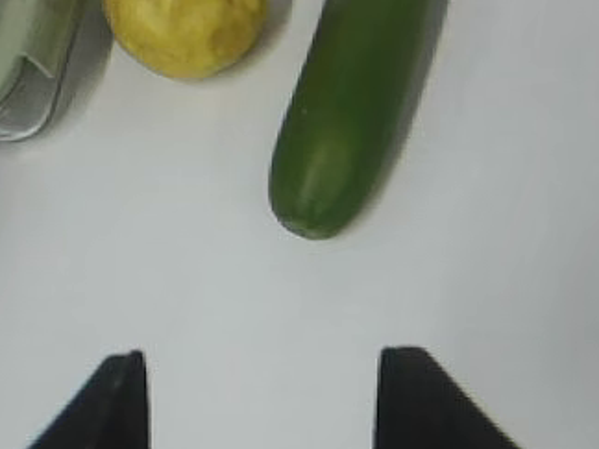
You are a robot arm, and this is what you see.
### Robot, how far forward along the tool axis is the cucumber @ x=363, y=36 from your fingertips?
236 millimetres

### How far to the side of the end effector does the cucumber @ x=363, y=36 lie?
right 44 millimetres

